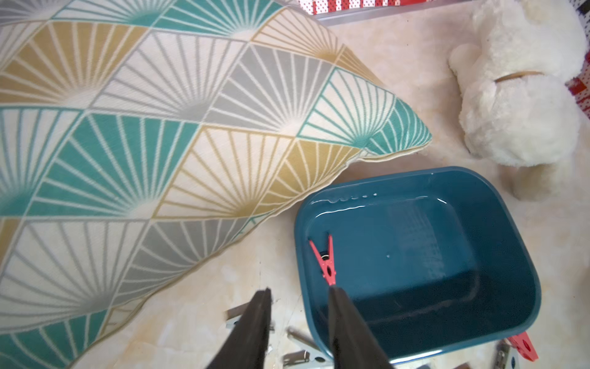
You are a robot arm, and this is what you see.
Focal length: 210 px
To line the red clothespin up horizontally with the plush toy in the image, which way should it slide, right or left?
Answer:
Right
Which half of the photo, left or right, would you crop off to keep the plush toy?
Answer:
Left
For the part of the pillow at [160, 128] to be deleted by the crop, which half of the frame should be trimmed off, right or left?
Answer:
Left
